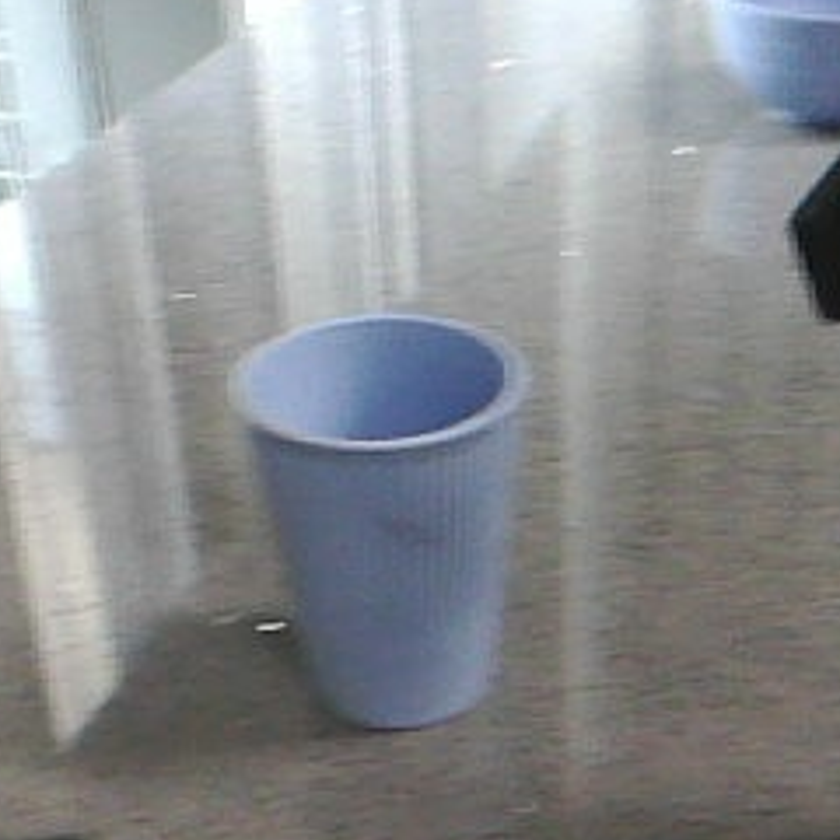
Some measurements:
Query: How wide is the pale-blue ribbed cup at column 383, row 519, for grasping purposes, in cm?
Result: 7 cm
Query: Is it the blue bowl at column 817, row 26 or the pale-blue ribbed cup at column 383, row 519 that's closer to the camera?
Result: the pale-blue ribbed cup
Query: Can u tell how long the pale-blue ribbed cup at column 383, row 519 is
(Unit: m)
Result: 0.13 m
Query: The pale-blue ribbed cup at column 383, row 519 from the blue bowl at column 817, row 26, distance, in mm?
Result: 542 mm
